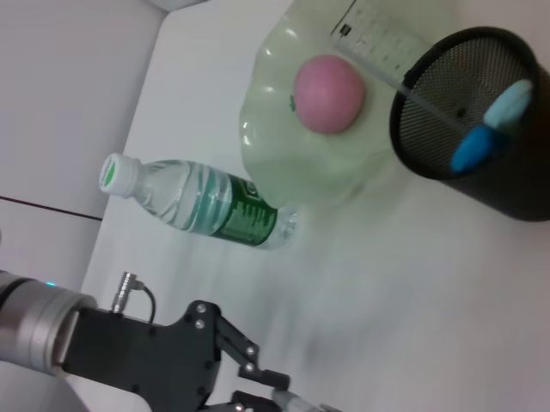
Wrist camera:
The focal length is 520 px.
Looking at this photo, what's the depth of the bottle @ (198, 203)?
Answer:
around 42.3 centimetres
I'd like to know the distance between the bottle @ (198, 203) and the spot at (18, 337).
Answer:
around 15.8 centimetres
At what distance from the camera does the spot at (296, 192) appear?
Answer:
around 43.9 centimetres
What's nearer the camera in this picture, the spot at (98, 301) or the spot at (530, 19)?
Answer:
the spot at (530, 19)
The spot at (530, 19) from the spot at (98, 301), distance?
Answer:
around 66.2 centimetres
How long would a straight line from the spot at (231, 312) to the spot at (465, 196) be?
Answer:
around 27.0 centimetres
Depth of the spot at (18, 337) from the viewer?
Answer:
around 34.9 centimetres
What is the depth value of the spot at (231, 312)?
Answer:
around 53.2 centimetres
